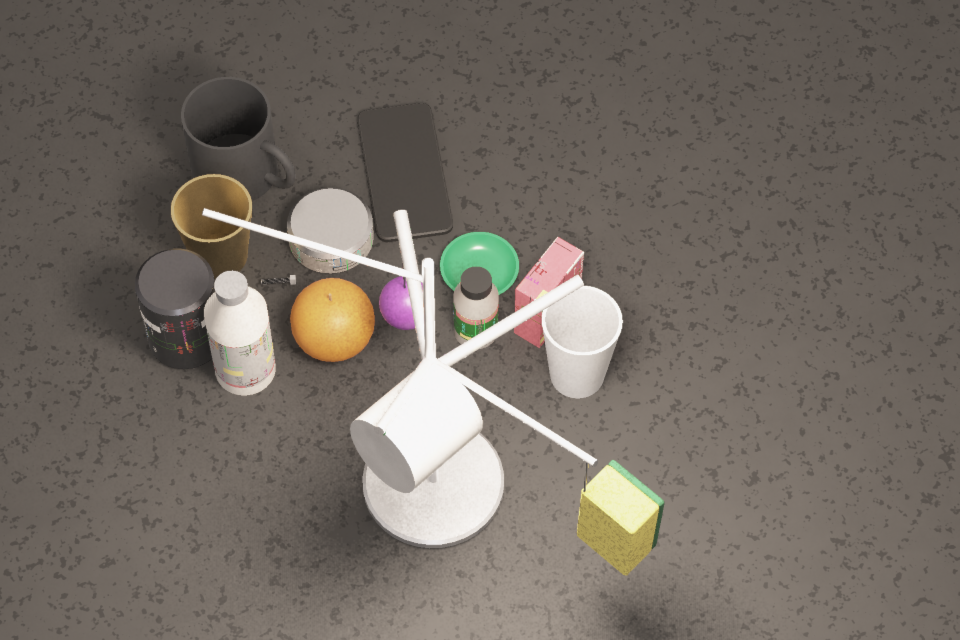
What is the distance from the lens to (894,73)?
234.3 cm

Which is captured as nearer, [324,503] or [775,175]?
[324,503]

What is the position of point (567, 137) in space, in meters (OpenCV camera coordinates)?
(0.091, -0.189, 2.299)

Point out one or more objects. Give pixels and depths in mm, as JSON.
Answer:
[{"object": "mug", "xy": [418, 430], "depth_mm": 1839}]

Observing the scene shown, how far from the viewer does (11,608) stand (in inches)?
79.93

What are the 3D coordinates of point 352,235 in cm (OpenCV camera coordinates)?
(-12.6, -8.3, 219.5)

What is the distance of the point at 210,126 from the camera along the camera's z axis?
226.9 cm

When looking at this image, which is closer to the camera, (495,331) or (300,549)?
(495,331)

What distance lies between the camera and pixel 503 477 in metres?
2.088

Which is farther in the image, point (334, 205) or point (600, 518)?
point (334, 205)

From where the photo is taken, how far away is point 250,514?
2079 millimetres

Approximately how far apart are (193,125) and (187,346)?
0.830ft

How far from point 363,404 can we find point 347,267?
15.0cm

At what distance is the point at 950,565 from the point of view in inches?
81.01

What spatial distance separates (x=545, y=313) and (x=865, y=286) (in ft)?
1.156

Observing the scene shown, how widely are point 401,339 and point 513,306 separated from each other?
0.382 ft

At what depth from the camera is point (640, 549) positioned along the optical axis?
6.136 ft

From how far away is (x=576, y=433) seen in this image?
2125mm
